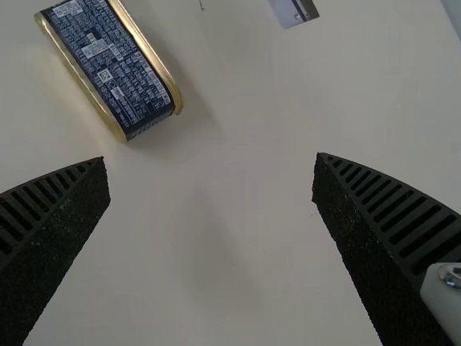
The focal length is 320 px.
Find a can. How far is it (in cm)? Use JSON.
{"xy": [109, 63], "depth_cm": 19.9}
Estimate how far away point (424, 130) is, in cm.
36.3
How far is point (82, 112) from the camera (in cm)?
24.4
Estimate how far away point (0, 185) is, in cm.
22.1
